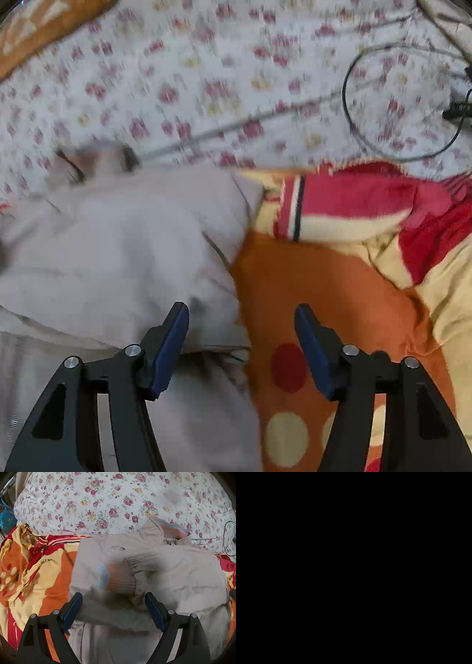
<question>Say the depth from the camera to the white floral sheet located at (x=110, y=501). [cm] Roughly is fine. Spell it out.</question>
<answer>Twenty-one centimetres</answer>
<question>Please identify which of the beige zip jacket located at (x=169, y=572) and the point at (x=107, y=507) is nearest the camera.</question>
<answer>The beige zip jacket located at (x=169, y=572)</answer>
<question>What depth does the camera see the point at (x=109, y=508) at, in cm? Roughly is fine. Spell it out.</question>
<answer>Twenty-two centimetres</answer>
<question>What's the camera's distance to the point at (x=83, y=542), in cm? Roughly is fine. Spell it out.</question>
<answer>Twenty centimetres</answer>
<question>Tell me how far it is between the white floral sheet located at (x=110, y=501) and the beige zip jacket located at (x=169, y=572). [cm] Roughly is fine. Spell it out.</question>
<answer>Twenty-four centimetres</answer>
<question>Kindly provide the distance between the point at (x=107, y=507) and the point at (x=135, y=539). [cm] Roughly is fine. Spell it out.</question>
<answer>Thirteen centimetres</answer>
